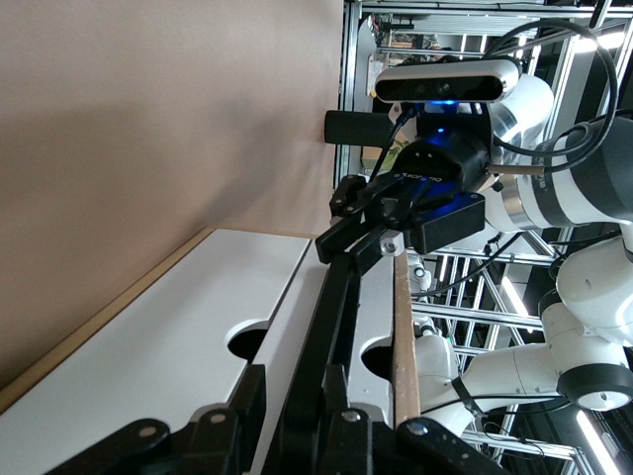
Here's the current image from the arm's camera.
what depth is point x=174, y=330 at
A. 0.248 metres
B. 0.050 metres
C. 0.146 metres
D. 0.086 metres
A.
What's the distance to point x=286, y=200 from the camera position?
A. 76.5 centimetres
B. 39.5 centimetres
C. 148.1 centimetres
A.
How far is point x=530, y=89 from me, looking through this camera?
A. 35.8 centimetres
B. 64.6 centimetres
A.
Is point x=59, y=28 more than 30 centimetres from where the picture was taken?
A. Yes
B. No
B.
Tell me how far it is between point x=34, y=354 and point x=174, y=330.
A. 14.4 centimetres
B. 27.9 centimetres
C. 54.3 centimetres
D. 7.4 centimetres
D.
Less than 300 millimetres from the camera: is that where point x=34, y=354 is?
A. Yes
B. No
A.
